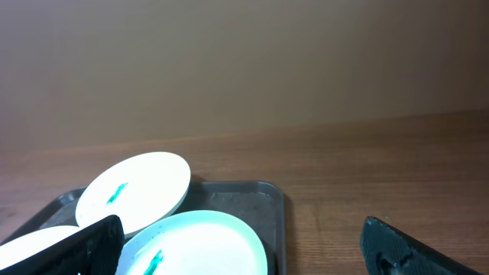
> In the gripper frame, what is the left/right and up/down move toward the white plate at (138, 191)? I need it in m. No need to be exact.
0.18 meters left, 0.20 meters down
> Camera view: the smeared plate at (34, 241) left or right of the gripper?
left
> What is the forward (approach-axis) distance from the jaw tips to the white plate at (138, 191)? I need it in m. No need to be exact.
0.28 meters
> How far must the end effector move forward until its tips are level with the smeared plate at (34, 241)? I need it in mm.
181 millimeters
